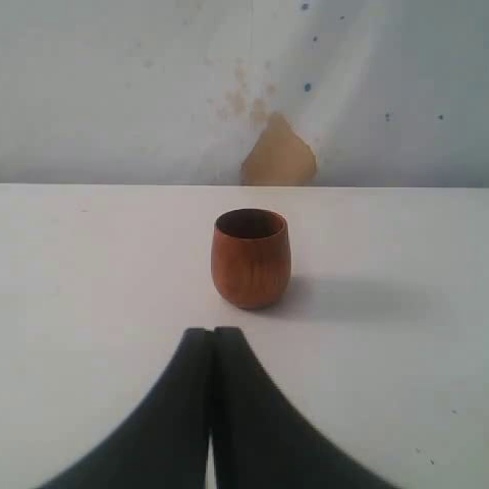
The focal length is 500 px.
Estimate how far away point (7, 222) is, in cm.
66.7
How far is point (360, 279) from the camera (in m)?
0.505
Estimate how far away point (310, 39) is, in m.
0.684
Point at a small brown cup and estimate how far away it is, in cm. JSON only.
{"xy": [250, 254], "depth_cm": 42.5}
